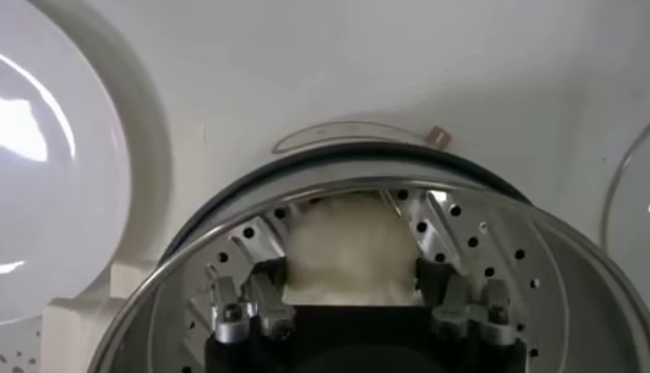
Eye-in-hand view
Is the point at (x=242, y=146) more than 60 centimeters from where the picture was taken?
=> no
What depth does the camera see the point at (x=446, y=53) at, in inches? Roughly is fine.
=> 14 inches
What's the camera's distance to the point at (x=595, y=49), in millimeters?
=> 364 millimeters
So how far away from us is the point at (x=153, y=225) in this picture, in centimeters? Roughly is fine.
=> 40 centimeters
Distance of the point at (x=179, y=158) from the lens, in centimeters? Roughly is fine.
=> 38 centimeters
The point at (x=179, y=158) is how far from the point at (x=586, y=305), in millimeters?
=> 343 millimeters
